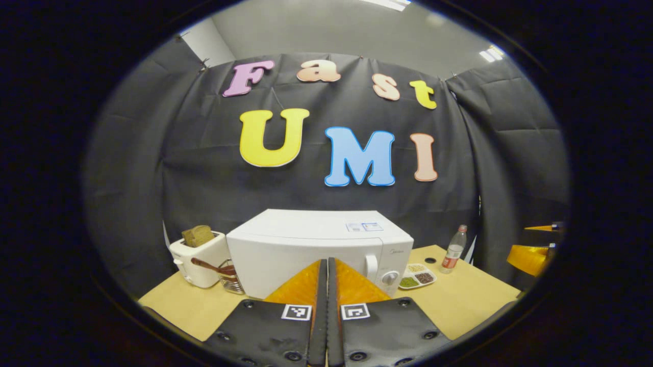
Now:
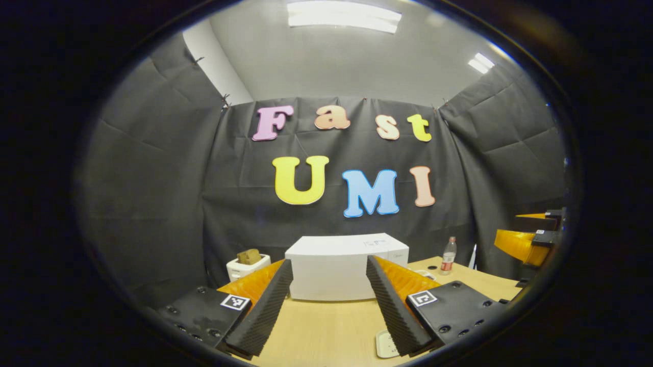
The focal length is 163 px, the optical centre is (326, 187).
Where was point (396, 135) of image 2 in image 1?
[395, 96]
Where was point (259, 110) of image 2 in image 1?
[236, 67]
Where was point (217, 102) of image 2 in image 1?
[193, 65]
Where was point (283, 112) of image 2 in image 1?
[262, 67]
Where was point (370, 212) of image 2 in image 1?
[359, 181]
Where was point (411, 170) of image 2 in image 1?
[412, 136]
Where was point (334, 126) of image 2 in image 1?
[321, 79]
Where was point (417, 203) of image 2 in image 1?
[417, 176]
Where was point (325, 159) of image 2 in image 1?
[305, 112]
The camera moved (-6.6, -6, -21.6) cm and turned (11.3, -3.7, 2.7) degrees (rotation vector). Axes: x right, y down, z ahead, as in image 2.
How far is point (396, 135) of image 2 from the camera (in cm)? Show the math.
Same point in image 1: (395, 96)
Lens distortion: too large to triangulate
Depth by eye: about 110.8 cm
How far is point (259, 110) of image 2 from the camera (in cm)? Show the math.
Same point in image 1: (236, 67)
Lens distortion: too large to triangulate
Depth by eye: about 110.4 cm
